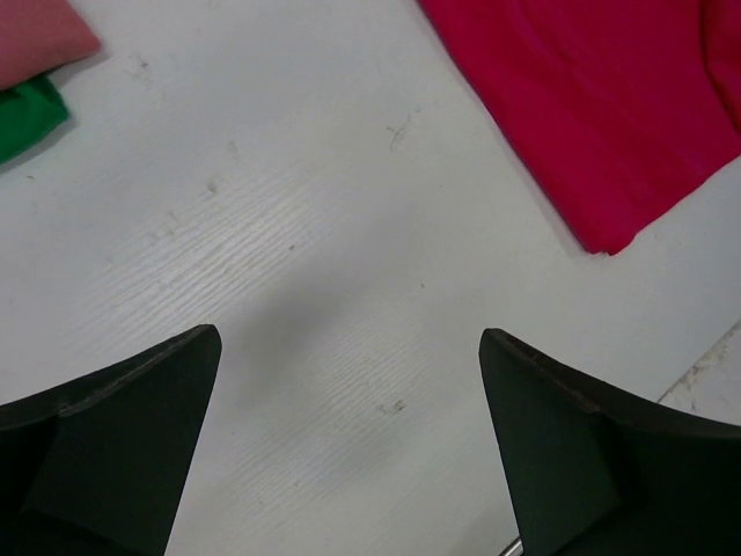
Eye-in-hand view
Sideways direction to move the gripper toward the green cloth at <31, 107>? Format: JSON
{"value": "left"}

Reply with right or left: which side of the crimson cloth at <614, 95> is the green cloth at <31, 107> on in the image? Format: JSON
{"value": "left"}

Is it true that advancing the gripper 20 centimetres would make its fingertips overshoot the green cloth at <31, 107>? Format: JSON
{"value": true}

